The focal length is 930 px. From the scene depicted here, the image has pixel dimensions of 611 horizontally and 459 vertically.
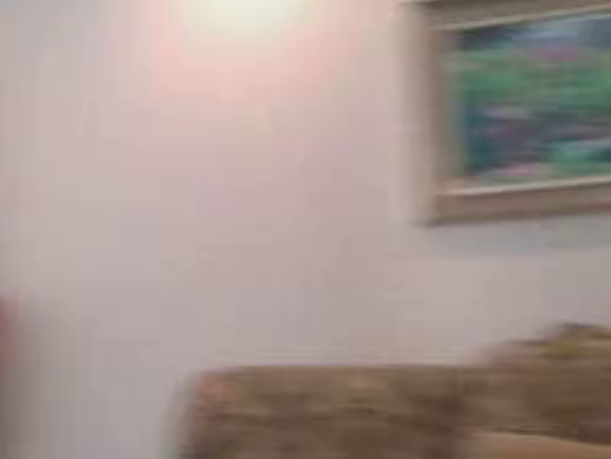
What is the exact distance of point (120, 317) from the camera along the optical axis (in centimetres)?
279.4

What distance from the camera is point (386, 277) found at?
2678 mm

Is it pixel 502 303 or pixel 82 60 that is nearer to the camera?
pixel 502 303

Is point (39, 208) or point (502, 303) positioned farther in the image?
point (39, 208)

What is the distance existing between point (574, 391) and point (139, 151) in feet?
4.869

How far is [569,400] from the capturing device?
222.8cm

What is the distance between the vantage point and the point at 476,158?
2.718m

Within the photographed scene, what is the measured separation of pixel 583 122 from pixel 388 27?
62.7 centimetres

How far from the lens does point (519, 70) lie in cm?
275.2

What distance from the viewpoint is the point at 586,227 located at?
261.7 cm

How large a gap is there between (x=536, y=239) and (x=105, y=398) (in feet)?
4.332

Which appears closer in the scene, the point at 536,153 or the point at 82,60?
the point at 536,153

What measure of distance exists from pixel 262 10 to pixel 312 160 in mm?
512

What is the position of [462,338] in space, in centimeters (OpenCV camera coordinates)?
(42.9, 30.5, 259.5)

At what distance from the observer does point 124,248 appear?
2.850 meters

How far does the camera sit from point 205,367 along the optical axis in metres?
2.696

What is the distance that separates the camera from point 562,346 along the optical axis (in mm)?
2352

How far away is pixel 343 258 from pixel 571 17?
2.985ft

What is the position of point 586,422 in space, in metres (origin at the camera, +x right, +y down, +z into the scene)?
(0.655, 0.453, 2.195)

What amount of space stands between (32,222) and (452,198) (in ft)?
4.265

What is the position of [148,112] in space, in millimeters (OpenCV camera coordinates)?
(-492, -358, 2952)
